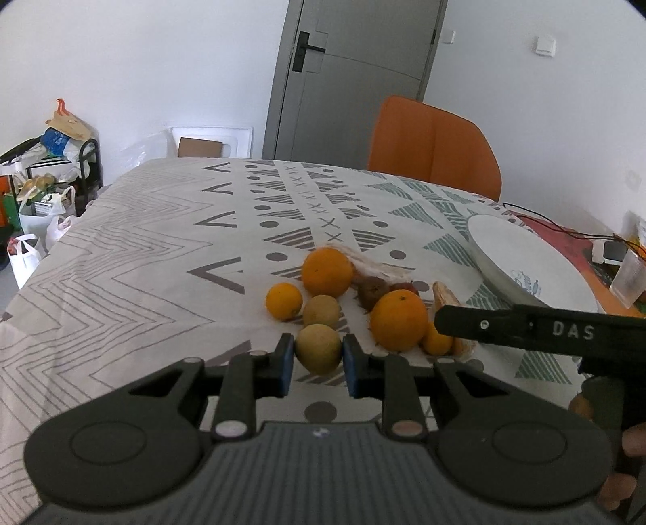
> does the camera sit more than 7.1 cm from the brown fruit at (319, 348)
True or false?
True.
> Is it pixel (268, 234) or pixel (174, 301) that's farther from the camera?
pixel (268, 234)
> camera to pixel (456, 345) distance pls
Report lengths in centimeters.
19
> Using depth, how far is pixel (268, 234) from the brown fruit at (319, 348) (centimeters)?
17
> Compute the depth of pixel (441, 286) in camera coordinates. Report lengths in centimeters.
22
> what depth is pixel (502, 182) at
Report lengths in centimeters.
105
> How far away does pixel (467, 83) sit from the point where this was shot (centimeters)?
116
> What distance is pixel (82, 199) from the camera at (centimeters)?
119
